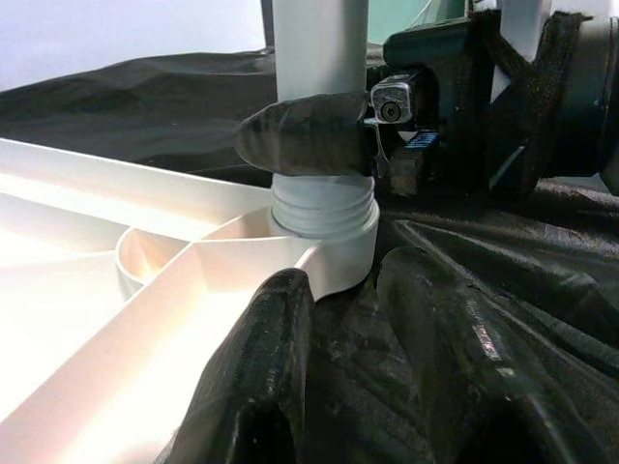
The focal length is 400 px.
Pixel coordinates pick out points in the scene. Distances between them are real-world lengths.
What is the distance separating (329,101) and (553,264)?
5.14 inches

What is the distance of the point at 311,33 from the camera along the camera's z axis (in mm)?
125

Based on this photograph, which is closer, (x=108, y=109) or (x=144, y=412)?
(x=144, y=412)

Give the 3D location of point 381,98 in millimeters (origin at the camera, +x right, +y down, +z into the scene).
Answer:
(20, -39, 112)

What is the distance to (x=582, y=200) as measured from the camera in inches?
8.26

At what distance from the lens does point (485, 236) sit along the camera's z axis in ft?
0.635

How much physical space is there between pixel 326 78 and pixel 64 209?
0.471ft

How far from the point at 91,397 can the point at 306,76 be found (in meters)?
0.121

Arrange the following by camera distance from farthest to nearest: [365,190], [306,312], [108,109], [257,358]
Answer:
[108,109]
[365,190]
[306,312]
[257,358]

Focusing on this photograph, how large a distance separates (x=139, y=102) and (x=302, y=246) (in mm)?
310

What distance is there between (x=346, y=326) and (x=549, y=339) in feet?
0.252

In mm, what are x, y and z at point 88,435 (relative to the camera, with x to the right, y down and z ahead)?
(-67, 60, 116)

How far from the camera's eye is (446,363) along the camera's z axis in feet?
0.205

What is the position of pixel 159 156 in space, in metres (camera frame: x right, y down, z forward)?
(-0.109, -0.055, 0.276)

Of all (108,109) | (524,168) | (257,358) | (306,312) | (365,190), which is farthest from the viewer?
(108,109)

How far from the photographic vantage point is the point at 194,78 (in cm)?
40.8

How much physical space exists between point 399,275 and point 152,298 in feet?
0.294

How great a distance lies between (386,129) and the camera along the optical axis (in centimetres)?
11.9

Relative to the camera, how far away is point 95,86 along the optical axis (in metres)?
0.412

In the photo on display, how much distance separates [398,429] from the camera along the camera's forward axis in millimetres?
122

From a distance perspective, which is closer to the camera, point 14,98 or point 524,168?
point 524,168

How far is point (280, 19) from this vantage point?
127 millimetres
